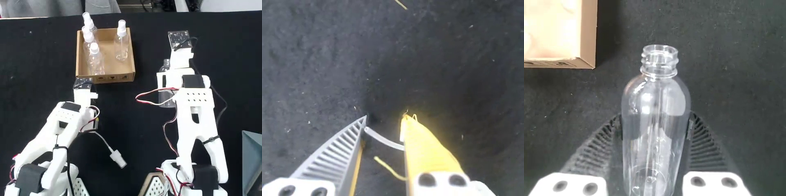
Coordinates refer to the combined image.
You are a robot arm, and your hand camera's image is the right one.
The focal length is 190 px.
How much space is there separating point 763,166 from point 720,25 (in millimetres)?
173

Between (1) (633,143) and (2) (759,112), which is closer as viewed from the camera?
(1) (633,143)

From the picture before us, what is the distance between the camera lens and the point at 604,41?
22.2cm

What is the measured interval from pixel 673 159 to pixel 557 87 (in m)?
0.165

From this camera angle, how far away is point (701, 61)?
22.0 centimetres

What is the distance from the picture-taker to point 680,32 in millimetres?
221

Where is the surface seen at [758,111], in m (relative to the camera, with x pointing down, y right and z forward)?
(0.018, 0.124, 0.217)

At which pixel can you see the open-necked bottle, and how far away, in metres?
(655, 139), 0.121 metres

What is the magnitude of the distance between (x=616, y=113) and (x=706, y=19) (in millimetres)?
154

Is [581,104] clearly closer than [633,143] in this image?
No

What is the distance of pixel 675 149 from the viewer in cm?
12.7

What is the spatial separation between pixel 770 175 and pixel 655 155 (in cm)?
17.1

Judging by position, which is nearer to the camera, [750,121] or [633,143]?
[633,143]

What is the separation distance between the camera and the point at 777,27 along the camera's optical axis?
0.726 ft

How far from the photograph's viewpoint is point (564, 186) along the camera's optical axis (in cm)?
7.7

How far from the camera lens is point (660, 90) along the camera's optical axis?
0.117 m

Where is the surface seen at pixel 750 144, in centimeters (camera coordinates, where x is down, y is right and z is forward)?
(5.6, 11.4, 21.6)

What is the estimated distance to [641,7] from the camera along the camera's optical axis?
0.223 meters
